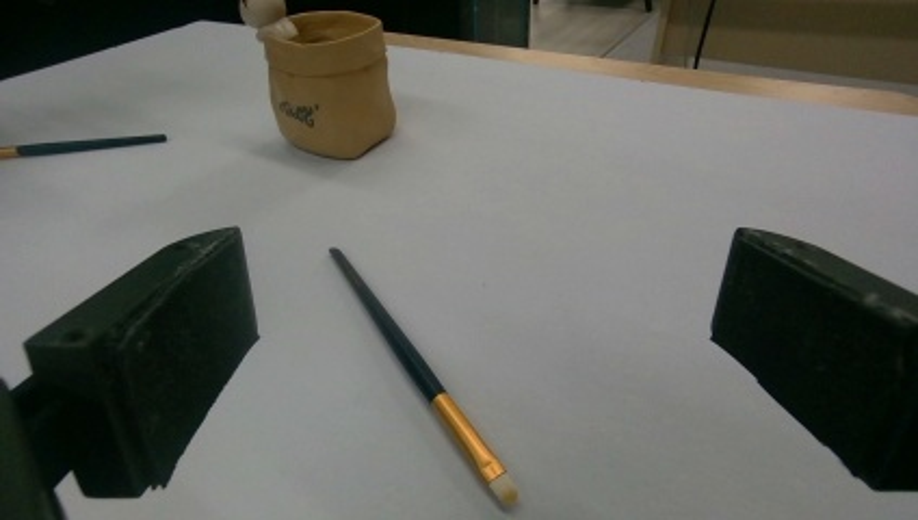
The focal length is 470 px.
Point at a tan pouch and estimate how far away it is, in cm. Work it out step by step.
Position in the image: (332, 105)
Endpoints: (272, 94), (385, 76)
Apparent span = √((385 − 272)² + (94 − 76)²) = 114 px
Physical span ≈ 7.5 cm
Distance = focal length × physical span / apparent span = 470 × 7.5 / 114 = 30.9 cm
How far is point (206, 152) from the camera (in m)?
0.344
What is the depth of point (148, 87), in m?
0.460
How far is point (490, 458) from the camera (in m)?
0.150
